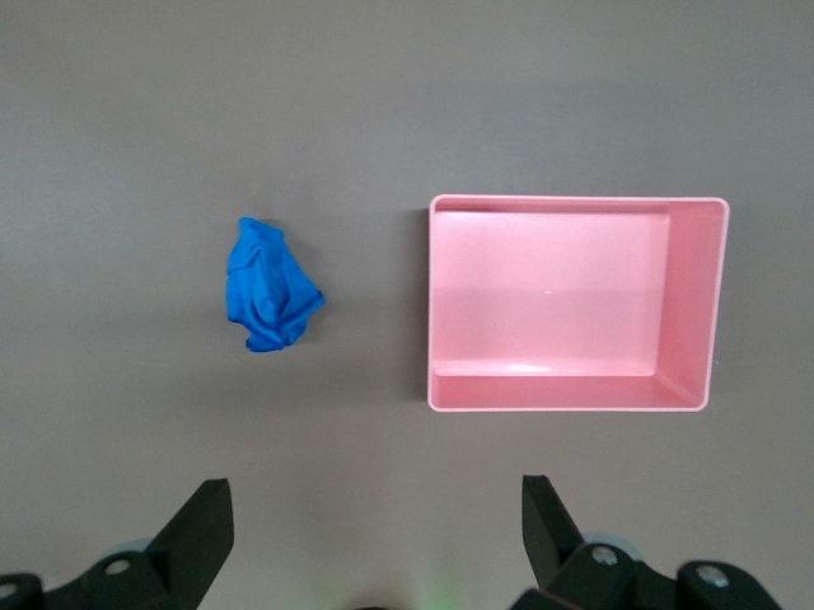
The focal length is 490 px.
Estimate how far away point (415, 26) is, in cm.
56.9
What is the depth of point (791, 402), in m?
0.649
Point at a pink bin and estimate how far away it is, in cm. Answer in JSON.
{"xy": [575, 304], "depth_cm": 62.7}
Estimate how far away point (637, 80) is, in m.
0.580
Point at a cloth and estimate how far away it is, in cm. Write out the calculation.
Location: (272, 298)
Edges: (236, 244), (296, 340)
Size in pixels = √((296 − 236)² + (340 − 244)²) = 113 px
Real size ≈ 13.3 cm
Distance = focal length × real size ÷ size in pixels = 490 × 13.3 ÷ 113 = 57.7 cm
